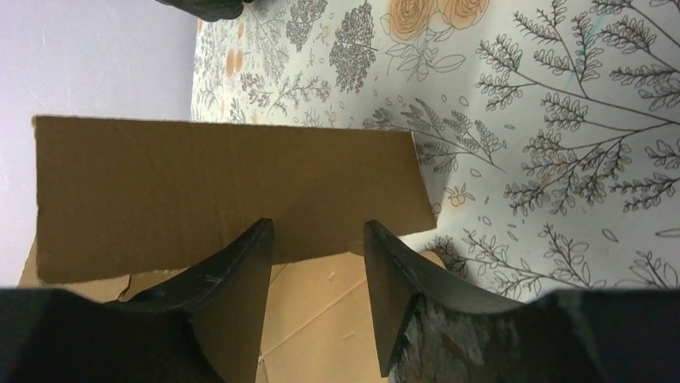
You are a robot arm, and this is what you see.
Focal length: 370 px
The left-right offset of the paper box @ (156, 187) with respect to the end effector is 0.059 m to the left.
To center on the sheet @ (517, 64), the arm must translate right.
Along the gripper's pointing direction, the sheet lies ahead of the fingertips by 0.062 m.
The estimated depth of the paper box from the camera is 0.134 m.
